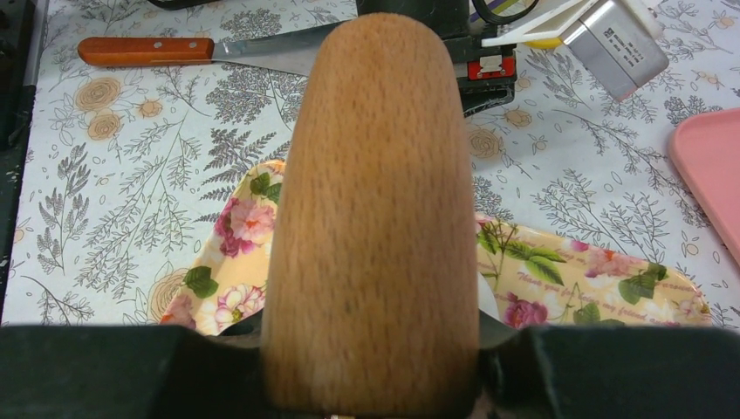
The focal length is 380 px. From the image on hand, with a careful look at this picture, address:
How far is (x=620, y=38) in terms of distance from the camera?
15.2cm

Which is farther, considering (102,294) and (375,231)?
(102,294)

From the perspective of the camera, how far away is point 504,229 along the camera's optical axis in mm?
240

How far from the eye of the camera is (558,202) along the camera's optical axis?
26.2cm

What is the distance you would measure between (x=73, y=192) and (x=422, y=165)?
0.325 m

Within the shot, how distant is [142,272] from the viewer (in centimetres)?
25.2

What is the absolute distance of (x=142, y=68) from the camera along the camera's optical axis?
340mm

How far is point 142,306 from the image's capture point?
0.242 metres

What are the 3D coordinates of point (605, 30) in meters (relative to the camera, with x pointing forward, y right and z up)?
(0.153, 0.095, 0.075)

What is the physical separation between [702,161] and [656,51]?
0.542ft

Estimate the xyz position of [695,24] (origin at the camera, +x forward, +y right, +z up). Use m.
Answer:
(0.335, 0.289, 0.169)

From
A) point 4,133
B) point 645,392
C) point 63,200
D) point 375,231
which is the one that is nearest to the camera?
point 645,392

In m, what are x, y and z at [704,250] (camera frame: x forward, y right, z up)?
(0.242, 0.215, -0.024)

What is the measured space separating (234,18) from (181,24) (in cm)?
5.2

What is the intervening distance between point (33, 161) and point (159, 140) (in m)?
0.100

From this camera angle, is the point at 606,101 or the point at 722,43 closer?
the point at 606,101

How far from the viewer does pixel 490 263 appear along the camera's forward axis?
24.1 cm

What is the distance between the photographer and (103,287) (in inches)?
9.78

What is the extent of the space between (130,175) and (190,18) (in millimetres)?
183

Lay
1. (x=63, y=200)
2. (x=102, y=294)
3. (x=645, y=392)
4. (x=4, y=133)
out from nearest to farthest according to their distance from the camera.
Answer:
1. (x=645, y=392)
2. (x=102, y=294)
3. (x=63, y=200)
4. (x=4, y=133)

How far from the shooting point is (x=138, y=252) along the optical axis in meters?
0.259

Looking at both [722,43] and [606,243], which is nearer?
[606,243]

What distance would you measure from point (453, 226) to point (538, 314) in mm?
194
